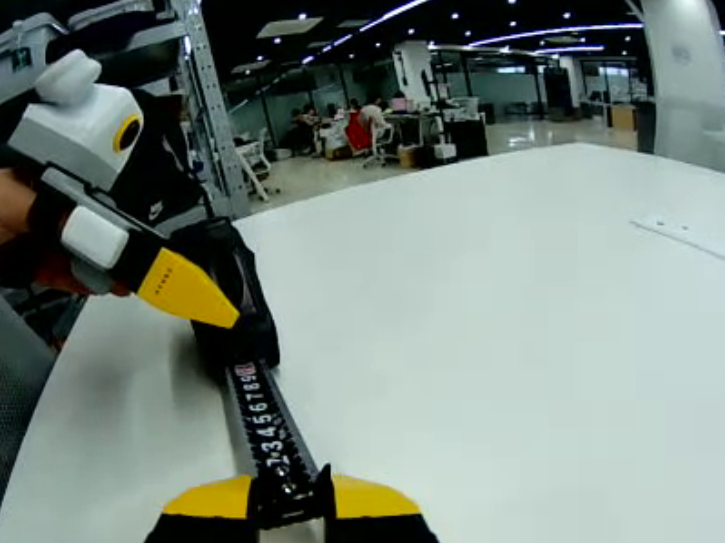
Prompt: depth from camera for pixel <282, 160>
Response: It's 599 centimeters away.

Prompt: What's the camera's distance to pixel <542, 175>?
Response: That's 59 centimeters.

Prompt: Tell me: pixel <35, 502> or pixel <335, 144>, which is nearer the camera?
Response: Pixel <35, 502> is closest.

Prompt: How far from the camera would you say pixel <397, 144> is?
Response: 497 centimeters, roughly.

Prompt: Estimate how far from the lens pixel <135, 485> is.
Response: Maybe 14 centimeters.

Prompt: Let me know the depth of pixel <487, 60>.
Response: Somewhere near 558 centimeters.

